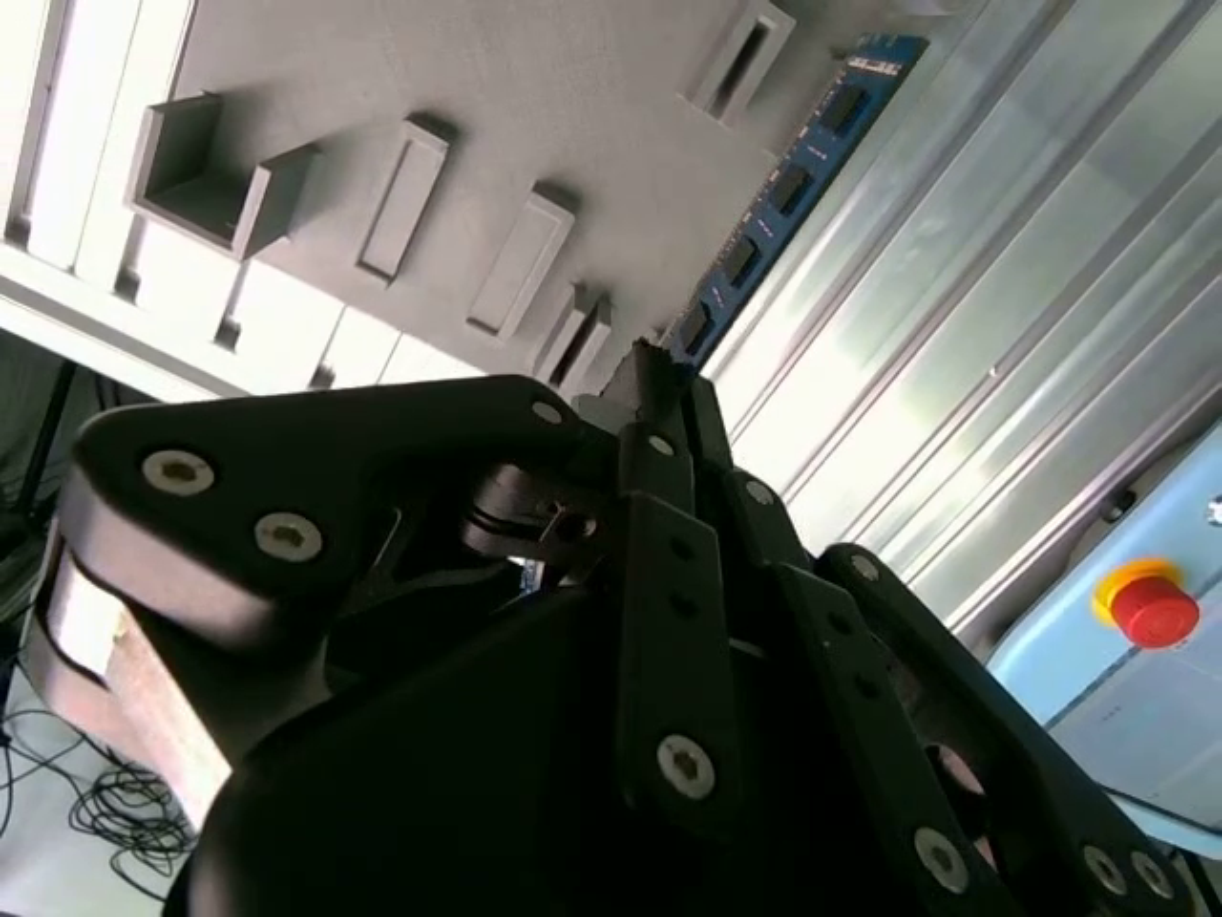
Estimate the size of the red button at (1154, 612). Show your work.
Physical size ≈ 2.7 cm
Edge pixels: (1130, 637), (1178, 588)
Size in pixels = √((1178 - 1130)² + (637 - 588)²) = 69 px
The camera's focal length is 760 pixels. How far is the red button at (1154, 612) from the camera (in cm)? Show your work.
Distance = focal length × physical size / size in pixels = 760 × 2.7 / 69 = 29.7 cm
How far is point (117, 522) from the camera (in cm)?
6.6
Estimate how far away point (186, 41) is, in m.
0.244
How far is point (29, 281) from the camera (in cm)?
29.1
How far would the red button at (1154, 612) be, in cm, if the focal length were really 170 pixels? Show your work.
Distance = focal length × physical size / size in pixels = 170 × 2.7 / 69 = 6.7 cm
